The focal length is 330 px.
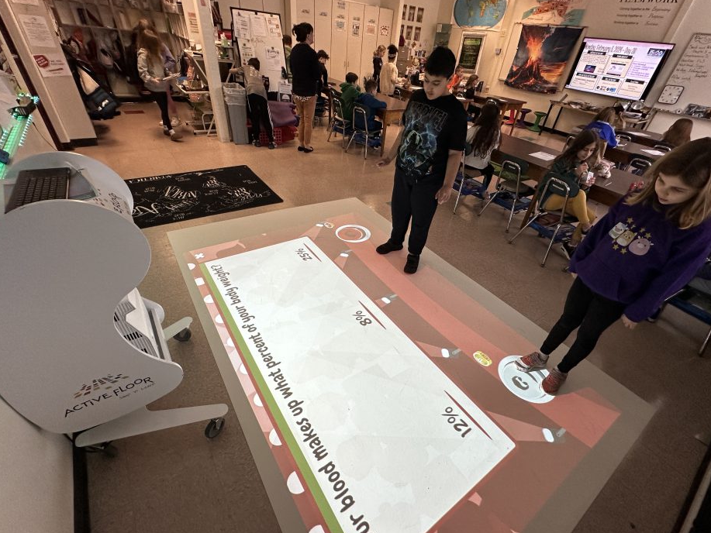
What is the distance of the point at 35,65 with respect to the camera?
13.1 feet

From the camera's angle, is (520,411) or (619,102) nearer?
(520,411)

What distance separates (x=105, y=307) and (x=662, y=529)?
2.31 m

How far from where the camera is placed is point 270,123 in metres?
5.12

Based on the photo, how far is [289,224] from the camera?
3.20 m

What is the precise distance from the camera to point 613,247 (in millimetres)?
1371

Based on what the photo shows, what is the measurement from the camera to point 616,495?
1.41 m

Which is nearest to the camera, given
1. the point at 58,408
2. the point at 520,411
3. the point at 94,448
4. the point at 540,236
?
the point at 58,408

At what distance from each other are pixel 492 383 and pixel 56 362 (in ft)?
6.29

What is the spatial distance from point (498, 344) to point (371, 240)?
56.6 inches

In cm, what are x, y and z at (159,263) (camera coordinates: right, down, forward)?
(-150, -2, 262)

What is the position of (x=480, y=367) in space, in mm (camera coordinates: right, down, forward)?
(745, 603, 1942)

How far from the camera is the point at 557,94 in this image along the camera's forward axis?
24.8 feet

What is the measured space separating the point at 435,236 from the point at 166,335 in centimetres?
243

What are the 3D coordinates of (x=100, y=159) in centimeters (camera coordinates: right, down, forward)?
(-311, -131, 425)

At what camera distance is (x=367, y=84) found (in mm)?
5859

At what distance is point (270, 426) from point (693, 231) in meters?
1.90

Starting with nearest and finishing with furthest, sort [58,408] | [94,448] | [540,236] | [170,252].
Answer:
1. [58,408]
2. [94,448]
3. [170,252]
4. [540,236]

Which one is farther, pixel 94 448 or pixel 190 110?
pixel 190 110

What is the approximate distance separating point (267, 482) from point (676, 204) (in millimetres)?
1923

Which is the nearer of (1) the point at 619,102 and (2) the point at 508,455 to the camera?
(2) the point at 508,455

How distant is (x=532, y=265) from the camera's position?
9.86 ft

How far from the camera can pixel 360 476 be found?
1.41m
